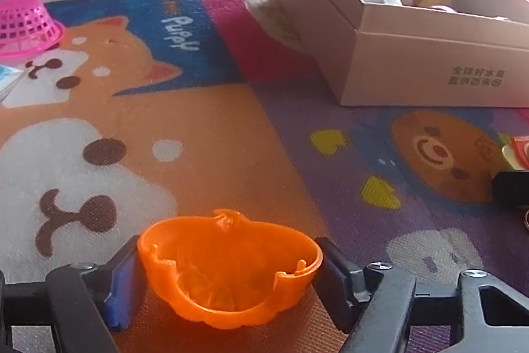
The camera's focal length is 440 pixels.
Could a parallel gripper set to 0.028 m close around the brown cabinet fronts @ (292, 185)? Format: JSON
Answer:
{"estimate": null}
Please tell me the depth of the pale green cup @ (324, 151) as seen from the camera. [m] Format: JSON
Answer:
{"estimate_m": null}
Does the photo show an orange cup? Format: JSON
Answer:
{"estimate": true}
